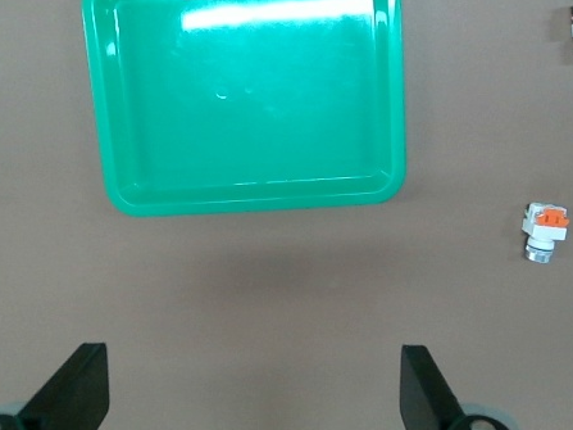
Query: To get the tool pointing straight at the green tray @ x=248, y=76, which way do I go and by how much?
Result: Left: 1.3 inches, up: 5.1 inches.
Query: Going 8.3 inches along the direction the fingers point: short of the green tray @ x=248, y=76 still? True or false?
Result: True.
